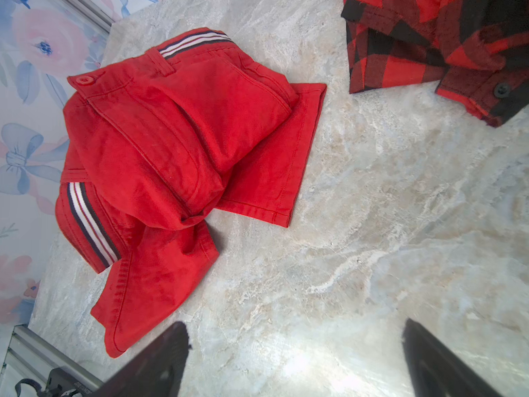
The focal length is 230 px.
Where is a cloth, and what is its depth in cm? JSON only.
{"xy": [191, 128], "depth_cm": 25.0}
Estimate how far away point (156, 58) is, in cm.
27.2
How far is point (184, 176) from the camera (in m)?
0.244
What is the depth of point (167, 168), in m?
0.236
